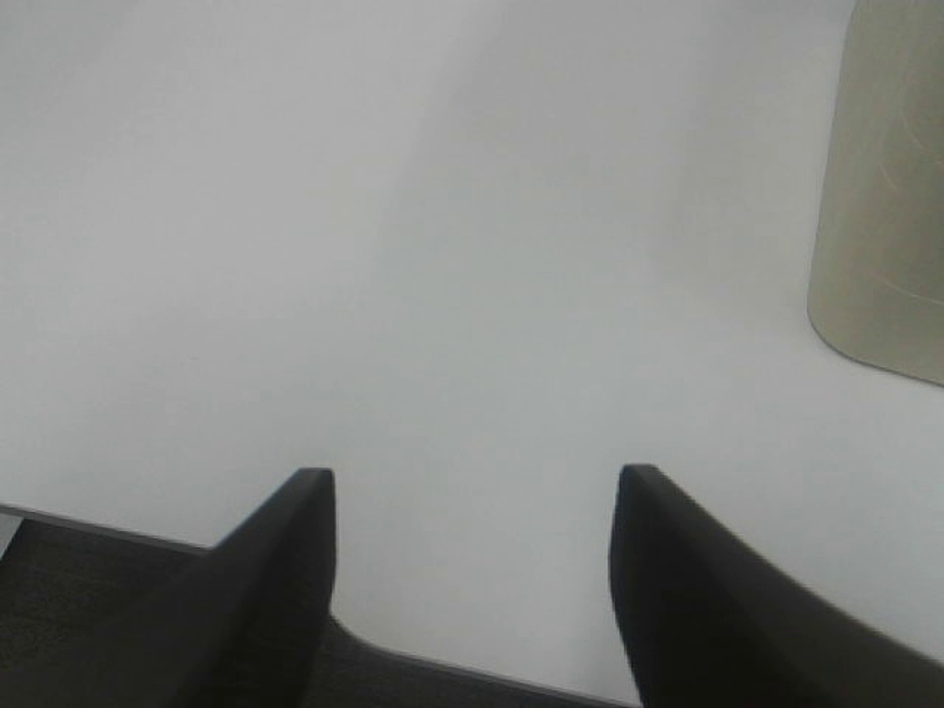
Is the beige container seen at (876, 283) leftward or rightward of the gripper?
Right.
From the camera, how far is the beige container? A rough figure will do.
Around 0.34 m.
